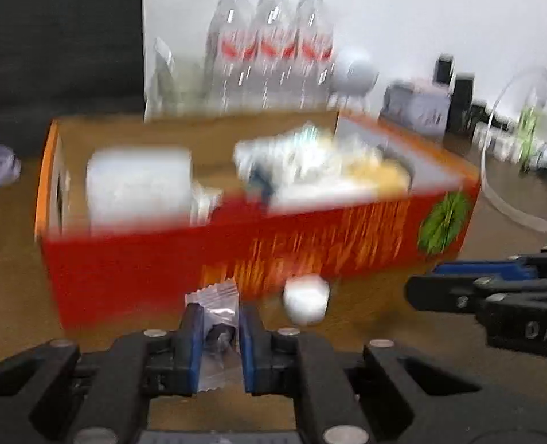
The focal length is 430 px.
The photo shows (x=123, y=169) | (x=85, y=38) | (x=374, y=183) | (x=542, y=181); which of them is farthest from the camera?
(x=542, y=181)

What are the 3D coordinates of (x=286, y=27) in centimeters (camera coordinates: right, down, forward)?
(2.6, -29.6, 61.1)

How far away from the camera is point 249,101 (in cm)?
65.0

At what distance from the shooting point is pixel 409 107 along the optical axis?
0.720m

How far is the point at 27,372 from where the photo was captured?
0.253 ft

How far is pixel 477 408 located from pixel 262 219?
0.189 metres

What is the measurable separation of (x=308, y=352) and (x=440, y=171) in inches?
12.76

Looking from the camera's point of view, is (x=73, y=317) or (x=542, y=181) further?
(x=542, y=181)

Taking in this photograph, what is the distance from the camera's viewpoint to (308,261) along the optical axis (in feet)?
0.928

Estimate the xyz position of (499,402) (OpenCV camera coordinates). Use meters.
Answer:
(0.043, 0.034, 0.068)

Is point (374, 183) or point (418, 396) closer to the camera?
point (418, 396)

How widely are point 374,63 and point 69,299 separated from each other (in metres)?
0.686

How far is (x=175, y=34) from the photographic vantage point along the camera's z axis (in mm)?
600

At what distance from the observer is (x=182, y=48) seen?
0.614 meters

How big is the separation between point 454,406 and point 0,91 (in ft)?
1.833

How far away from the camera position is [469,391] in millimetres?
78

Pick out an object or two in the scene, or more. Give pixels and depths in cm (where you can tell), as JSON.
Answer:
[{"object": "small clear candy wrapper", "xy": [216, 329]}, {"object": "white tub", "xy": [139, 186], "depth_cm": 25.5}]

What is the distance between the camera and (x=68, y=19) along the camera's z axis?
439 mm
